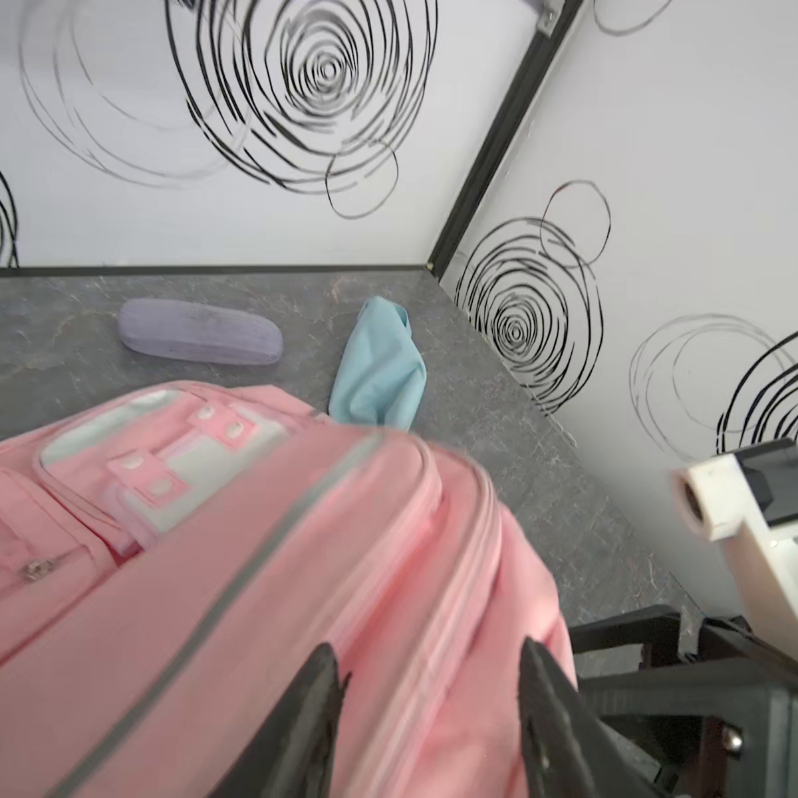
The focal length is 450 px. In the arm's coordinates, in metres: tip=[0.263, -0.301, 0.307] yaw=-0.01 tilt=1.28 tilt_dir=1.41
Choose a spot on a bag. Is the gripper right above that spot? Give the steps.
Bag: pixel (70, 605)
Going straight down, the gripper lands: below the picture
Offset right in the picture ~ -0.115 m
Offset up in the picture ~ 0.075 m
Picture right, in the arm's axes = (cos(yaw), sin(yaw)) = (cos(-0.01), sin(-0.01)) = (1.000, -0.010)
Picture up, in the arm's axes = (-sin(yaw), cos(yaw)) = (0.010, 1.000)
Move = offset right * picture right + offset up * picture up = -0.115 * (1.000, -0.010) + 0.075 * (0.010, 1.000) = (-0.114, 0.076) m
Goal = tip + move = (0.263, -0.301) + (-0.114, 0.076) = (0.149, -0.225) m
Distance to move = sqrt((-0.114)**2 + 0.076**2) = 0.137 m
Lined up (within 0.02 m)? 0.137 >= 0.02, so no
